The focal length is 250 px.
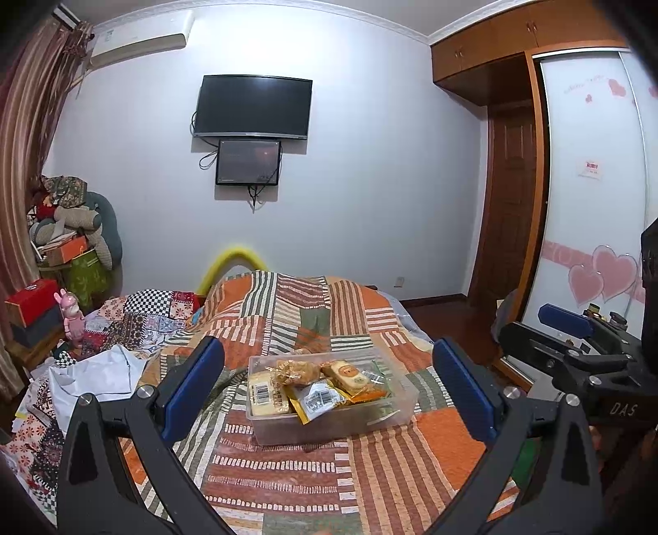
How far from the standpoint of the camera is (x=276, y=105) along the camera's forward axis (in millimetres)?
1345

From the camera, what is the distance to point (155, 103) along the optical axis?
3.702 ft

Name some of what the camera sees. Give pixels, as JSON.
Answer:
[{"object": "clear snack bin", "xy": [395, 416]}]

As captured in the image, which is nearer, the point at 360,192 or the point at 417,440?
the point at 417,440

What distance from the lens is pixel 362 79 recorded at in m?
1.50

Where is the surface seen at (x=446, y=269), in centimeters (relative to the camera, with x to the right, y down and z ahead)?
(111.3, 3.2, 225.0)

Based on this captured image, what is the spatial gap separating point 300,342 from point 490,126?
8.327 feet

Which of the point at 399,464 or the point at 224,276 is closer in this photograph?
the point at 399,464

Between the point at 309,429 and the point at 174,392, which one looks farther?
the point at 309,429

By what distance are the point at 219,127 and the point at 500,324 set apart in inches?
93.48

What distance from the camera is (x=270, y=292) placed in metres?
0.80

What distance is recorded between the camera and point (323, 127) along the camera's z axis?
5.062ft

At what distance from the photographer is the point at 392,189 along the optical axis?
6.015 feet

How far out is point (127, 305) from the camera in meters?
0.85

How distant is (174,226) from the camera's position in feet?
4.70

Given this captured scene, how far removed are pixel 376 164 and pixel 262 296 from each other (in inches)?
54.73

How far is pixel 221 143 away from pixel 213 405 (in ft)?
4.75

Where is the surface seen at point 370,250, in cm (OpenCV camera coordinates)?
(31.4, -12.0, 193.1)
